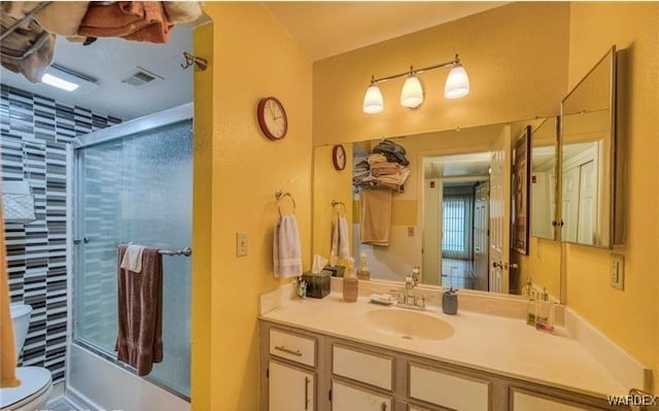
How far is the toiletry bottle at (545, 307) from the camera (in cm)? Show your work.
Opposite edges: (544, 288), (543, 330)
True span ≈ 19.4 cm
Apparent span = √((544 - 543)² + (330 - 288)²) = 42 px
Focal length ≈ 270 px
Depth = focal length × true span / apparent span = 270 × 19.4 / 42 = 124.7 cm
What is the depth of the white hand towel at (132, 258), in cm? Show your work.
Opposite edges: (136, 244), (130, 271)
True span ≈ 15.7 cm
Apparent span = √((136 - 130)² + (271 - 244)²) = 28 px
Depth = focal length × true span / apparent span = 270 × 15.7 / 28 = 151.4 cm
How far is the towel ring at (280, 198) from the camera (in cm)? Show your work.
Opposite edges: (281, 190), (281, 216)
True span ≈ 15.5 cm
Apparent span = 216 - 190 = 26 px
Depth = focal length × true span / apparent span = 270 × 15.5 / 26 = 161.0 cm
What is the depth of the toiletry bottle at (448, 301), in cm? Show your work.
Opposite edges: (451, 286), (451, 315)
True span ≈ 14.9 cm
Apparent span = 315 - 286 = 29 px
Depth = focal length × true span / apparent span = 270 × 14.9 / 29 = 138.7 cm
